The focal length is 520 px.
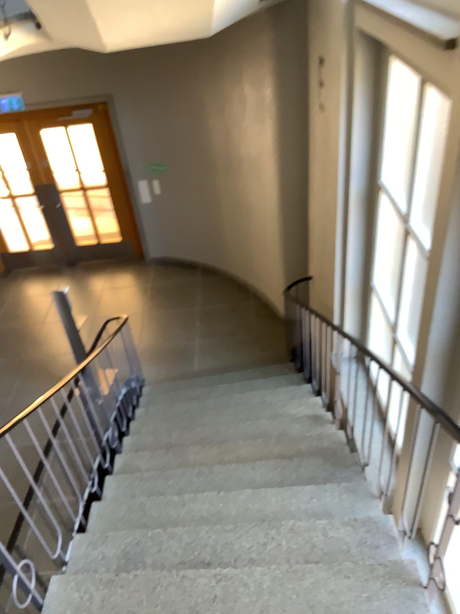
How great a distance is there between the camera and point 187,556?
244cm

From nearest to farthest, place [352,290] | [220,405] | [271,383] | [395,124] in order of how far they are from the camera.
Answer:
[395,124] < [352,290] < [220,405] < [271,383]

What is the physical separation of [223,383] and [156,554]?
2.57 m

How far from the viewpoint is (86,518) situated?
281 cm

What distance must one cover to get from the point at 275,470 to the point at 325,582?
108 centimetres

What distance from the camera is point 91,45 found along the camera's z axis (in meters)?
3.78

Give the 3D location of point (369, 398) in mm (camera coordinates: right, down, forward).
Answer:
(820, 572, 3023)

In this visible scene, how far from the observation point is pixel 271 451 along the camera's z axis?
3516 mm

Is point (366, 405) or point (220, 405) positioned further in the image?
point (220, 405)

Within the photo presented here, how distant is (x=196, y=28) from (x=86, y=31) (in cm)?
80

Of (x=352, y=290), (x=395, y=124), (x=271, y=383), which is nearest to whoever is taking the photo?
(x=395, y=124)

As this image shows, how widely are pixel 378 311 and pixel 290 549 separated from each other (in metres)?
2.25

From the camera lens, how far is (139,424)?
4.22m

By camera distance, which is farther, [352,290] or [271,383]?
[271,383]

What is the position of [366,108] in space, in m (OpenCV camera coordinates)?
(0.90, -1.25, 3.36)

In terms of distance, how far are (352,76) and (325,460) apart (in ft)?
7.99

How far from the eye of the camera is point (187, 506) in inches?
113

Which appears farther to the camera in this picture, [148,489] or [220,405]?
[220,405]

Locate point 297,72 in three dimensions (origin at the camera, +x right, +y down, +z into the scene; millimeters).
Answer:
(575, -1924, 4352)

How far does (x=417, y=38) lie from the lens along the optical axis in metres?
2.17

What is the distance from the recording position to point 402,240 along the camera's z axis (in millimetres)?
3859

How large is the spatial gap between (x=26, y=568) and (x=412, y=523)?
6.67 feet

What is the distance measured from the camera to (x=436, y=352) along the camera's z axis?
238 cm
